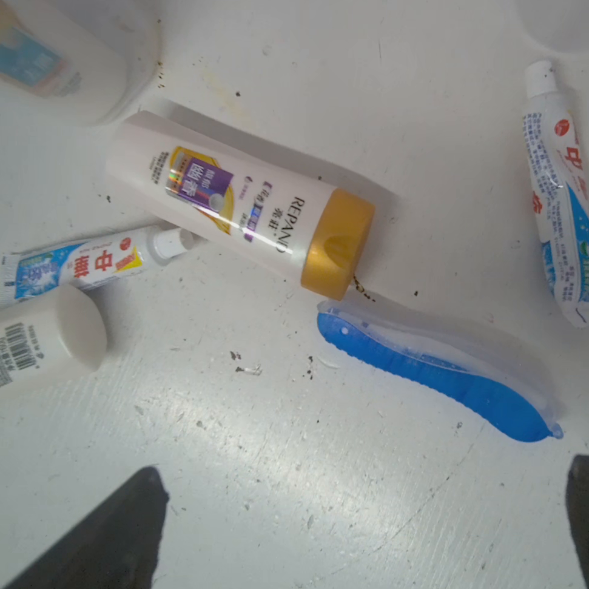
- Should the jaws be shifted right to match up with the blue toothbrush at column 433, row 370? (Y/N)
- Y.
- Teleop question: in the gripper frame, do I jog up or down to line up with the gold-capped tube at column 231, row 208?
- Up.
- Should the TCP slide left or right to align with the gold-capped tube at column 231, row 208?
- Left.
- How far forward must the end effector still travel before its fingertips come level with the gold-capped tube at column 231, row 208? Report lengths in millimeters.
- 97 millimeters.
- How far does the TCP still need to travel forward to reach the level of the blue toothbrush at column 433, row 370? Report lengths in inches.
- 2.8 inches.
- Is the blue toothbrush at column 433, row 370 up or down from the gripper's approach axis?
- Down.
